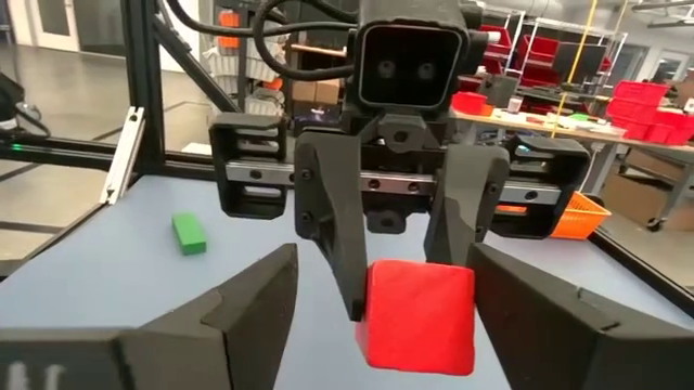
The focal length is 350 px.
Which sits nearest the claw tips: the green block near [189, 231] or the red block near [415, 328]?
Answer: the red block
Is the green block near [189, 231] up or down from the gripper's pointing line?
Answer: down
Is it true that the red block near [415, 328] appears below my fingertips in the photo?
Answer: yes
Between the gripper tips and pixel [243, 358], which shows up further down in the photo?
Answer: pixel [243, 358]
